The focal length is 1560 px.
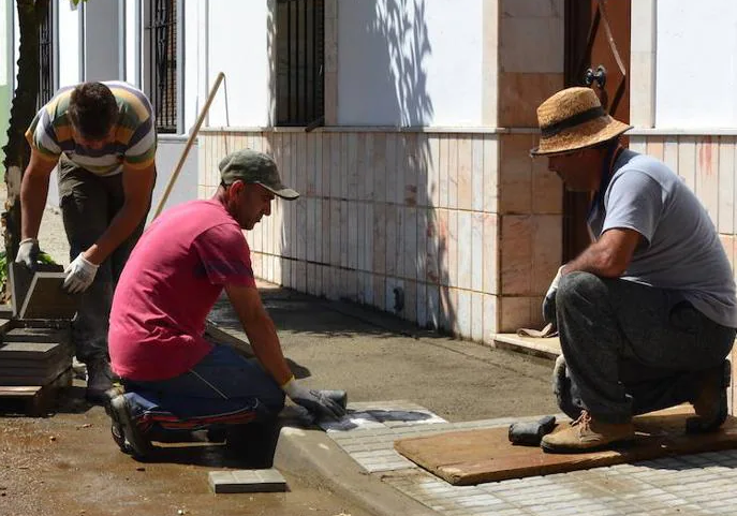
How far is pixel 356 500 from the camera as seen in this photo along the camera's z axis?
571cm

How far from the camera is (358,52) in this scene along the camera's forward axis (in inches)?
399

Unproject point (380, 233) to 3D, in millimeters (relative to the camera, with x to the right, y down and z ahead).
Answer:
(74, -156, 9851)

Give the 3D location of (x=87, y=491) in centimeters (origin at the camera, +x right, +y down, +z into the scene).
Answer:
(-106, 88, 585)

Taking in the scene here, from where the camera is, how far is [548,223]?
28.2ft

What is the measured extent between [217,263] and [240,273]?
4.0 inches

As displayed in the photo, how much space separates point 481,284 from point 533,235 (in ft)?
1.38

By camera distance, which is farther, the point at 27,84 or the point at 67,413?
the point at 27,84

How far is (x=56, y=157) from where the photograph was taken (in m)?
7.60

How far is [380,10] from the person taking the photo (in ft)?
32.3

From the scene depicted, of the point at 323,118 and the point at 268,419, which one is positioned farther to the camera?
the point at 323,118

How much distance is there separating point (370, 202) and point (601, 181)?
407cm

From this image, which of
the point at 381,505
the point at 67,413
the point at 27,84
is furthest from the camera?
the point at 27,84

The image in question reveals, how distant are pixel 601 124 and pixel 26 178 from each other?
10.3 ft

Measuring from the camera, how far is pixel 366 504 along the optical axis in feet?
18.5

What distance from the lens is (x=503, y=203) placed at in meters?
8.52

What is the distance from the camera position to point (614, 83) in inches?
321

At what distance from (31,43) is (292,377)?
4684 mm

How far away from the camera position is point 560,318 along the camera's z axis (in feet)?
19.3

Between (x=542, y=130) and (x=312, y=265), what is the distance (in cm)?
500

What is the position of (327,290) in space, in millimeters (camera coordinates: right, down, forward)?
(-278, 219, 10630)

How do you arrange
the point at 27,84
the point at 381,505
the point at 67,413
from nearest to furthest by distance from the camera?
the point at 381,505 → the point at 67,413 → the point at 27,84

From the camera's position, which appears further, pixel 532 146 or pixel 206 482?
pixel 532 146
